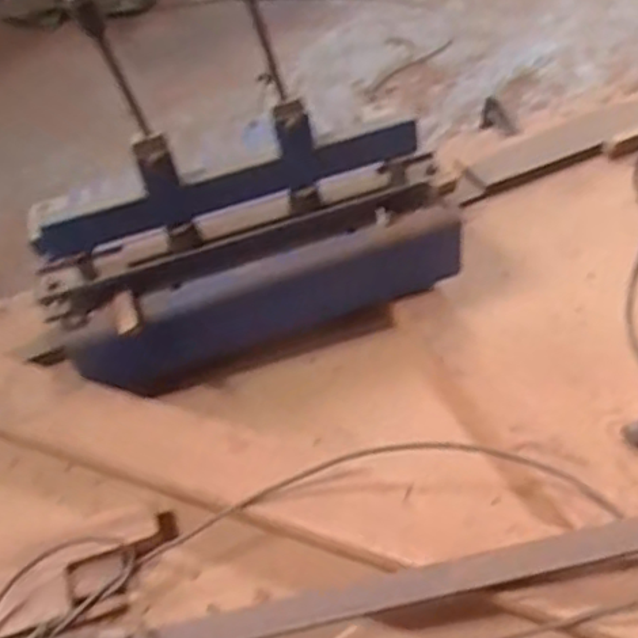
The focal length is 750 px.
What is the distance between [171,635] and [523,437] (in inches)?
14.29

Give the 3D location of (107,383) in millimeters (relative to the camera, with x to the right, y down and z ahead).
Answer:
(-210, 64, 764)

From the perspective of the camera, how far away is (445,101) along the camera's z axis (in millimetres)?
2568

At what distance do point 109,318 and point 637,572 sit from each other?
0.53 metres

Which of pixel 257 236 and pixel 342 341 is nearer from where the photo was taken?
pixel 257 236

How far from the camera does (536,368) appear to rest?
0.78 m

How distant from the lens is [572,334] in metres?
0.83

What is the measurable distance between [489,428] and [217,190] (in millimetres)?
352

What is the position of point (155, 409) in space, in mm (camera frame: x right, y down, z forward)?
(-161, 89, 752)

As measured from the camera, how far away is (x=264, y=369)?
0.85 meters

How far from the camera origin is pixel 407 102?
2539 mm

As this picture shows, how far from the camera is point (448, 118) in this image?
2501mm

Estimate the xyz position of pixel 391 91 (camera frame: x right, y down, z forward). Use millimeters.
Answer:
(241, -750, 2507)

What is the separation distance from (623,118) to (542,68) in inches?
64.08

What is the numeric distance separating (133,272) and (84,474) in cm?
21.0

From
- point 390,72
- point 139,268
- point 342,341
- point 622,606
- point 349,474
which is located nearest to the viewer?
point 622,606

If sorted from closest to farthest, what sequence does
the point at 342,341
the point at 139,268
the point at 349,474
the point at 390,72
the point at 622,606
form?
the point at 622,606, the point at 349,474, the point at 139,268, the point at 342,341, the point at 390,72

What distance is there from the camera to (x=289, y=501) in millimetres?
654

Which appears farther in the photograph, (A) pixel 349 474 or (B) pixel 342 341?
(B) pixel 342 341

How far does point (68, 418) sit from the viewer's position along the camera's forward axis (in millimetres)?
778

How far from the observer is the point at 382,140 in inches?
29.41

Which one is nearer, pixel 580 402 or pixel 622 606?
pixel 622 606

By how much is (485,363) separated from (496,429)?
7.0 centimetres
